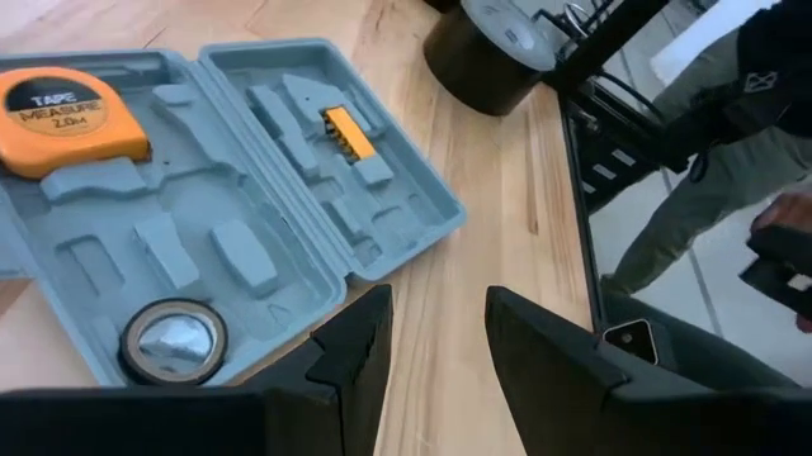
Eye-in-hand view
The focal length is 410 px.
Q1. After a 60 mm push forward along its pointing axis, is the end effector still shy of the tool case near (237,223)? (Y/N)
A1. Y

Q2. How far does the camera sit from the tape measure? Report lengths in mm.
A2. 207 mm, roughly.

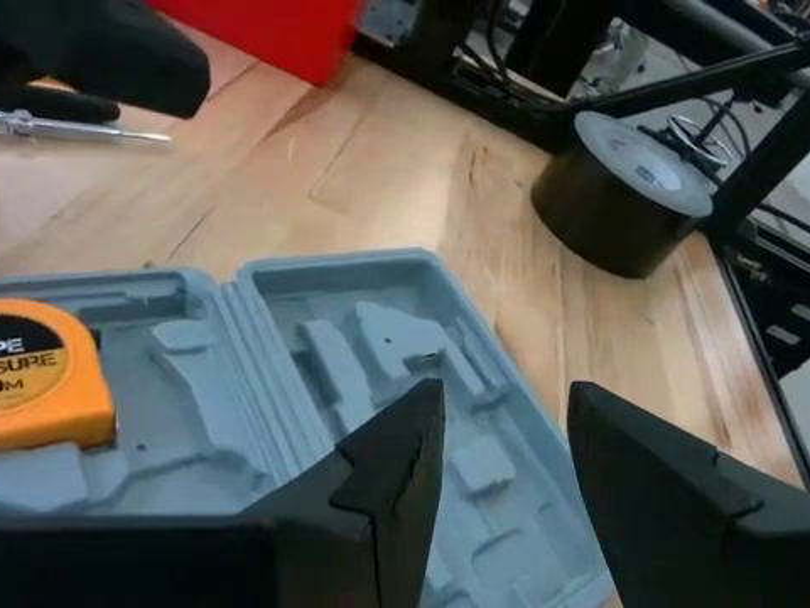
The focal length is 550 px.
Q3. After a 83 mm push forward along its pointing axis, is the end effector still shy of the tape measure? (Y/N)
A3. N

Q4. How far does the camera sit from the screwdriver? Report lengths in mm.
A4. 275 mm, roughly.

